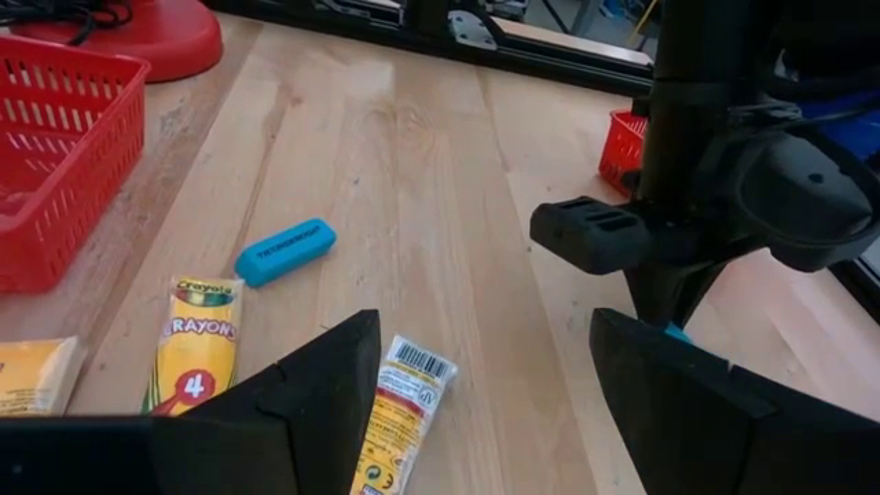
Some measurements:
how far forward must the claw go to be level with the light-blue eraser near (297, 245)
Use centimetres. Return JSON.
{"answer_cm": 15}

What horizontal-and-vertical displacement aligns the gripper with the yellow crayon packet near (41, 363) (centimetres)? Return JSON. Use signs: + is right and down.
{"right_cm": -17, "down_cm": 5}

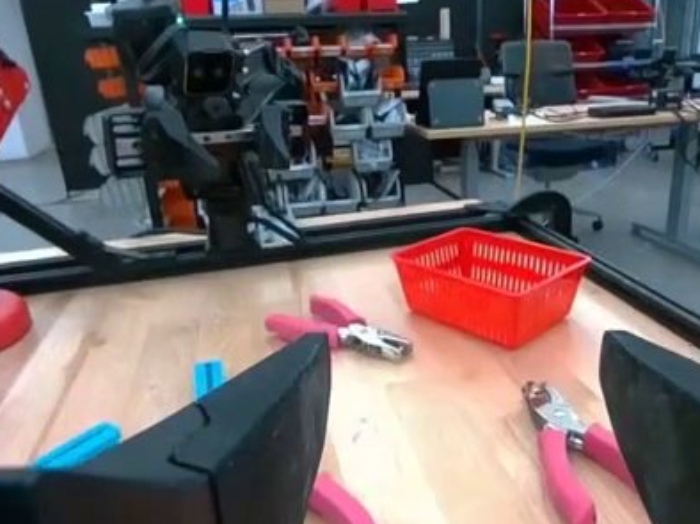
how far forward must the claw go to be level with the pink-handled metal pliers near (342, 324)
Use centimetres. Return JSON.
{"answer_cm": 36}

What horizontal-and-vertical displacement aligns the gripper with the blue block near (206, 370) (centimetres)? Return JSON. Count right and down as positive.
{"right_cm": -17, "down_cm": 18}

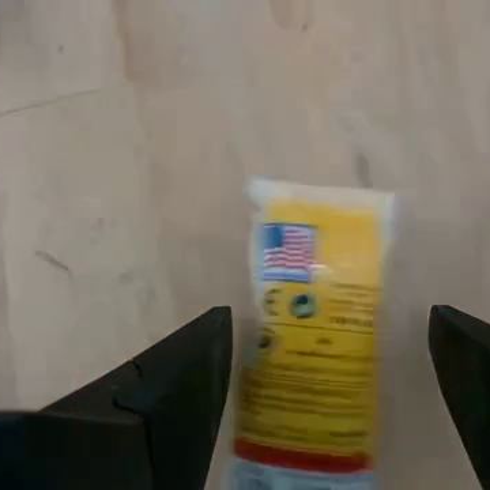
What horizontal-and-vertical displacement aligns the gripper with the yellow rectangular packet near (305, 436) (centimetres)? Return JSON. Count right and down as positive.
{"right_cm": -1, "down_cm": 2}

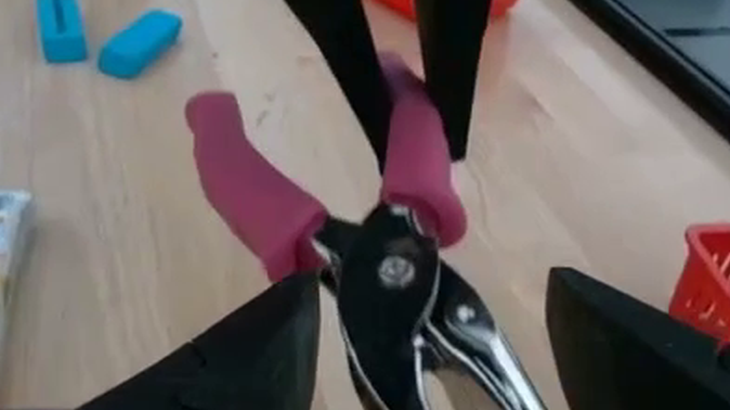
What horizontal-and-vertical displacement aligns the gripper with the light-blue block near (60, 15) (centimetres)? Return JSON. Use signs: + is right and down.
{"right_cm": -19, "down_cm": -3}

